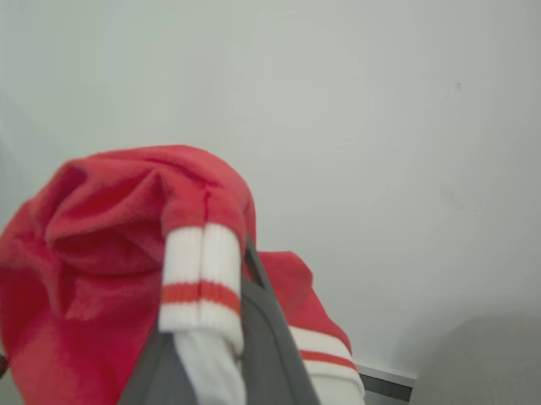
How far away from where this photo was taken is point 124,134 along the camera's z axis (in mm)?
667

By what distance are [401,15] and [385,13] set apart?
0.067 feet

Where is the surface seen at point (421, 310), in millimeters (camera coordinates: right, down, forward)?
(260, 188, 582)

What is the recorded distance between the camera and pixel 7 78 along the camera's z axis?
2.388ft

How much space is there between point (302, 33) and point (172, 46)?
0.235 meters

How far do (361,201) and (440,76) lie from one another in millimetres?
205

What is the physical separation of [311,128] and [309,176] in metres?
0.080

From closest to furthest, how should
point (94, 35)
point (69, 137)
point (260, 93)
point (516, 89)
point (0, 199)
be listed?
point (516, 89) → point (260, 93) → point (94, 35) → point (69, 137) → point (0, 199)

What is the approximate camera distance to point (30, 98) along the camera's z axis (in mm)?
725

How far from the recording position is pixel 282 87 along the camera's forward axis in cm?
53.6

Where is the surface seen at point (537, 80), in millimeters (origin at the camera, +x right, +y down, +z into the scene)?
(330, -151, 435)

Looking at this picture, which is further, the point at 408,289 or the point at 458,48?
the point at 408,289

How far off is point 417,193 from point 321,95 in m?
0.212

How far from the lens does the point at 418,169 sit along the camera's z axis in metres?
0.512

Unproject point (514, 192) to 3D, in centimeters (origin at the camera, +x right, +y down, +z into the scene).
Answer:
(33.7, -1.3, 48.3)

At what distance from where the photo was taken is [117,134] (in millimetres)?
673

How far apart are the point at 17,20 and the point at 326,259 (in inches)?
33.63

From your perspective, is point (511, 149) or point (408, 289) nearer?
point (511, 149)

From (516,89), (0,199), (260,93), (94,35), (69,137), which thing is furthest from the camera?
(0,199)

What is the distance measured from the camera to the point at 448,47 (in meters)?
0.453

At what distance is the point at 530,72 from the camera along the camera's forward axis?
1.428ft

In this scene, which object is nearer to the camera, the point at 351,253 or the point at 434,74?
the point at 434,74

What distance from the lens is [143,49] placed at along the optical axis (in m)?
0.591
